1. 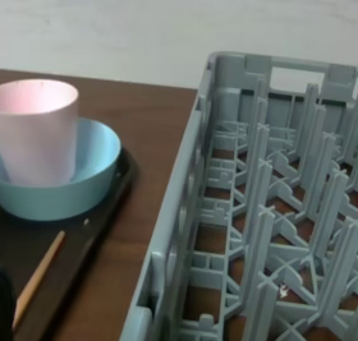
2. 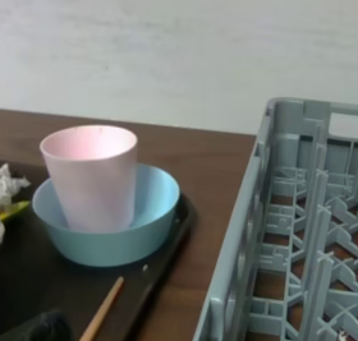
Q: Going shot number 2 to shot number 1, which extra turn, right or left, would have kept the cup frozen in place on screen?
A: Left.
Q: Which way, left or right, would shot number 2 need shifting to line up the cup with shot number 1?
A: Left.
